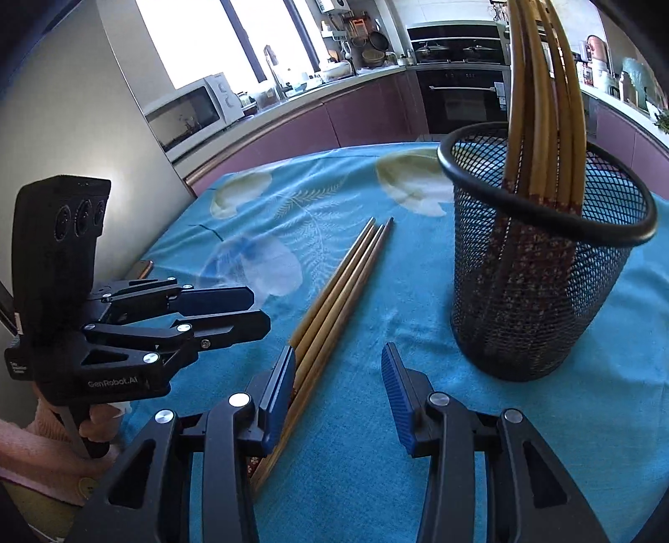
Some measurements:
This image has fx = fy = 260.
Depth estimate for the microwave, please. No need to be exact. Use a full sentence.
By my estimate, the microwave is 632 mm from the camera.
Which one is more distant from the lens: the surface at column 455, row 409 or the surface at column 376, row 215? Use a full sentence.
Of the surface at column 455, row 409 and the surface at column 376, row 215, the one with the larger depth is the surface at column 376, row 215.
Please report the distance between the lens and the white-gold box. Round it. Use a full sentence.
I don't see the white-gold box anywhere in the frame.
